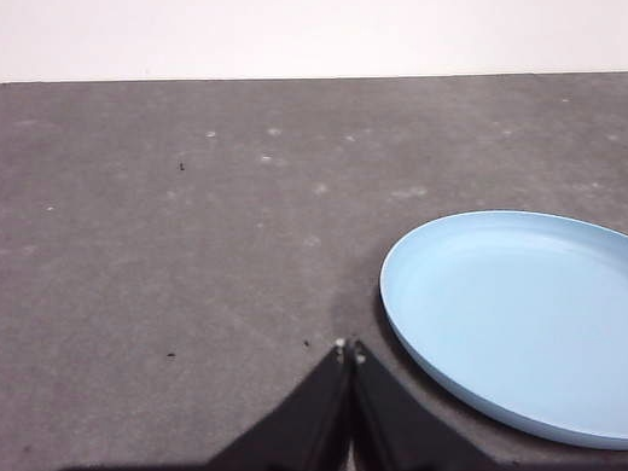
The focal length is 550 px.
<question>What's the range from the camera to the point at (248, 48) (centimetres)? Leave out the unit.</question>
<answer>74.2</answer>
<question>What's the depth of the point at (280, 60) in this frame (centimetres)? Leave out the unit.</question>
<answer>75.7</answer>
<question>Is the plate at (564, 321) more than 60cm from where the picture was taken?</question>
<answer>Nope</answer>
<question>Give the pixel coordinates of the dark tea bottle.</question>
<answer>No dark tea bottle visible</answer>
